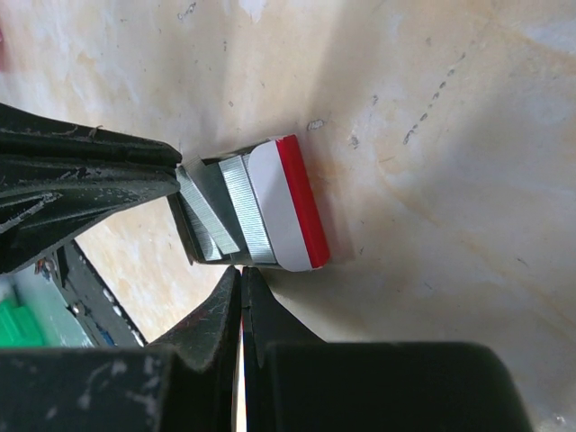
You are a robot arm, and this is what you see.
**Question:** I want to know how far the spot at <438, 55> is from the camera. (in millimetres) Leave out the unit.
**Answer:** 80

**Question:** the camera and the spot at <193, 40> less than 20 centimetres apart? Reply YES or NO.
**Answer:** YES

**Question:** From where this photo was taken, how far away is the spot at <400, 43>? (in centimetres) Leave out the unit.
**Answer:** 8.4

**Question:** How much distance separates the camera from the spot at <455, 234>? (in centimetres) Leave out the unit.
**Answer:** 9.1

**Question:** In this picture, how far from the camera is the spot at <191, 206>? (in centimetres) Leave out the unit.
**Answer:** 14.9

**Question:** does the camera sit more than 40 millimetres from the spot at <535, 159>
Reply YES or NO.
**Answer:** YES

